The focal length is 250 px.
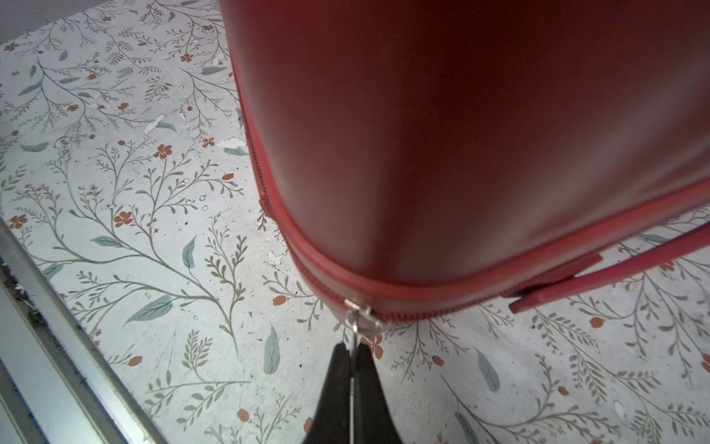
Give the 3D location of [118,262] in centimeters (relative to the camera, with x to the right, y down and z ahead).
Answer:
(-19.8, 3.4, 21.0)

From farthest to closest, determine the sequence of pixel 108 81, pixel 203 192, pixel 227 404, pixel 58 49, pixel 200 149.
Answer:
1. pixel 58 49
2. pixel 108 81
3. pixel 200 149
4. pixel 203 192
5. pixel 227 404

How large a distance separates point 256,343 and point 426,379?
0.125 m

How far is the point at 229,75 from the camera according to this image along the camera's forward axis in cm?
32.6

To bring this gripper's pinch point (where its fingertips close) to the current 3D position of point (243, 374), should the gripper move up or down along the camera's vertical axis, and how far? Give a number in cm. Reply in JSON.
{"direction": "down", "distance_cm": 5.1}

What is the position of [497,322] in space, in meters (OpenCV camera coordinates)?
(0.113, 0.075, 0.192)

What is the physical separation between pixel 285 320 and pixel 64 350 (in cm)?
15.8

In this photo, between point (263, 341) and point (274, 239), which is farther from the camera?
point (274, 239)

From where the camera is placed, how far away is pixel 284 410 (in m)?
0.165

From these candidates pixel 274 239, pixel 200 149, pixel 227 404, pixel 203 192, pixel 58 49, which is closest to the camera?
pixel 227 404

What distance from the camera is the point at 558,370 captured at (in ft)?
0.583

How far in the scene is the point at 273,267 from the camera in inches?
8.26

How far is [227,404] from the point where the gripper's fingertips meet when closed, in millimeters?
128

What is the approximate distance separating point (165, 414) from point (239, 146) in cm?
22.1

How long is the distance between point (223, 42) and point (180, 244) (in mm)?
297

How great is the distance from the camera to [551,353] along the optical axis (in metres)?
0.183

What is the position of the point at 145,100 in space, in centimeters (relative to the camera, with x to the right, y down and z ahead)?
(-25.1, -13.5, 30.3)

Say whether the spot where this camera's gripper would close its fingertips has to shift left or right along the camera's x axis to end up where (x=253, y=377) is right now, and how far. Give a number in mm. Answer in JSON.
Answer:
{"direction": "left", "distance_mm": 69}

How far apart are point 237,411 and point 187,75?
1.192 ft

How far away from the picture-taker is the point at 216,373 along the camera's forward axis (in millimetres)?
174

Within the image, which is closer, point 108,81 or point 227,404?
point 227,404

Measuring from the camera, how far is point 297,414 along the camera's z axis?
165 millimetres

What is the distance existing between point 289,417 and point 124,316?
0.480ft

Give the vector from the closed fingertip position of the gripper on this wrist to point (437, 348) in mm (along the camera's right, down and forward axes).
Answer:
(63, 39, 88)

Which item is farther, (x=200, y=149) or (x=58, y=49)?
(x=58, y=49)

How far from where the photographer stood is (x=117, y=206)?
0.235 m

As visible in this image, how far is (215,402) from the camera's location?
0.548ft
